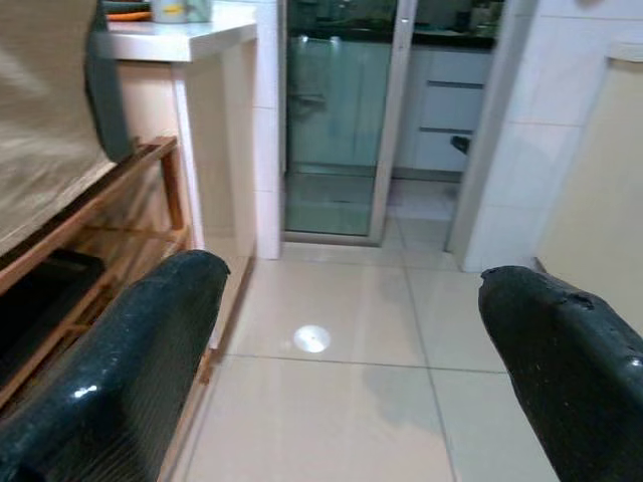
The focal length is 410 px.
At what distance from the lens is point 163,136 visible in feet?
2.287

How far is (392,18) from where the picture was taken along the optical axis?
112.0 cm

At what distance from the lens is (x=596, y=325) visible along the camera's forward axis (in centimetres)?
6.7

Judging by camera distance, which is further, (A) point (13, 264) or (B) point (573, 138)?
(B) point (573, 138)

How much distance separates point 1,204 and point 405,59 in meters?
1.058

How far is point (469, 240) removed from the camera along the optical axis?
1302 mm

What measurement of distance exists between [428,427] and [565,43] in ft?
3.211

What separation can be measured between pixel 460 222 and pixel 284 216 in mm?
591

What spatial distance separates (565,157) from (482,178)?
22.4cm

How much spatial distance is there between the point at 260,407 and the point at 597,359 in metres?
0.935

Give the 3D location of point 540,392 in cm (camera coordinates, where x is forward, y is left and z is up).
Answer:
(7.9, -4.3, -3.1)

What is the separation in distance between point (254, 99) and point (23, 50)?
2.436 ft

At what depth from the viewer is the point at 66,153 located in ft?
1.428

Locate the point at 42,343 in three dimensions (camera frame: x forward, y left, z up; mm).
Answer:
(443, 304, -118)

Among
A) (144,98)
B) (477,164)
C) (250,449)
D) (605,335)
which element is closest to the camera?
(605,335)

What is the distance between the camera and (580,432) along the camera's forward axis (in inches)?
2.70

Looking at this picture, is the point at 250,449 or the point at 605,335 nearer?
the point at 605,335

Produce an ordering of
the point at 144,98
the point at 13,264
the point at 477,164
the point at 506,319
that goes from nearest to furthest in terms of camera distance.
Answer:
1. the point at 506,319
2. the point at 13,264
3. the point at 144,98
4. the point at 477,164

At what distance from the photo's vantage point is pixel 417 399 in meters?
0.947

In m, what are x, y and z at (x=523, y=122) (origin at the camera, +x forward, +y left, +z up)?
(1.096, -0.554, 0.310)

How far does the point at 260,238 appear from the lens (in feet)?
4.222

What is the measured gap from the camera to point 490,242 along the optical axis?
129.5cm

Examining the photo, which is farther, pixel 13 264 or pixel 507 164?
pixel 507 164
